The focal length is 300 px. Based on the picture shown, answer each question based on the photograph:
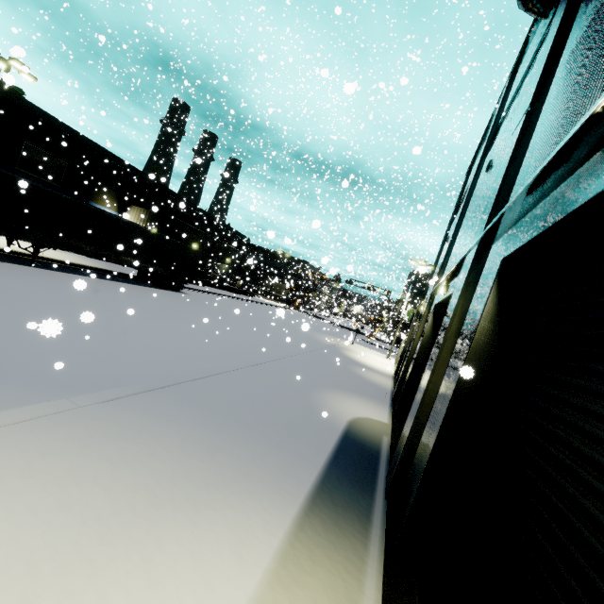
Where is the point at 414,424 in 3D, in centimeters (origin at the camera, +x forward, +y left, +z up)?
(536, -200, -217)

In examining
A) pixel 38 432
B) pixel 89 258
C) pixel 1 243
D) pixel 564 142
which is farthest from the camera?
pixel 89 258

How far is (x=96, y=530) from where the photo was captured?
3.02 m

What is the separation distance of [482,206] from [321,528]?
8521 mm

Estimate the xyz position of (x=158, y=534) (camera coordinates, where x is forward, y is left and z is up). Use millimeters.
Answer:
(3221, 1535, -2481)

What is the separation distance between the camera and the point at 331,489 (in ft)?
16.9

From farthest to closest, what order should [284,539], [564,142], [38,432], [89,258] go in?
1. [89,258]
2. [38,432]
3. [284,539]
4. [564,142]

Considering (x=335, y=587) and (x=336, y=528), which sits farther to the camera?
(x=336, y=528)

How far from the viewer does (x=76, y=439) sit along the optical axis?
13.7ft

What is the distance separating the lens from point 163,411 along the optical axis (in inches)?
223

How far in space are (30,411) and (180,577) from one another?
10.8 ft

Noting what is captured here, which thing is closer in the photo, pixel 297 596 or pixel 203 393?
pixel 297 596

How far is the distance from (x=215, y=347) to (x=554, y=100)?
38.9 feet

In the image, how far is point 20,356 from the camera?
6359 millimetres

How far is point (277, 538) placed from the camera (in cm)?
372

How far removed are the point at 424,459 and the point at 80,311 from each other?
464 inches

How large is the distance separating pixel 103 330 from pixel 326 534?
9036 millimetres

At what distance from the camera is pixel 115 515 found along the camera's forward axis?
3.28 m

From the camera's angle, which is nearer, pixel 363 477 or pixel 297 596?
pixel 297 596

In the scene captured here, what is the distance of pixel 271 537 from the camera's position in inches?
146

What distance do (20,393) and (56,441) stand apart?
6.46 ft

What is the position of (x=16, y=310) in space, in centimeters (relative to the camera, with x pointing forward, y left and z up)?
(885, 837, -24)

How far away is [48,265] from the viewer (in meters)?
17.1
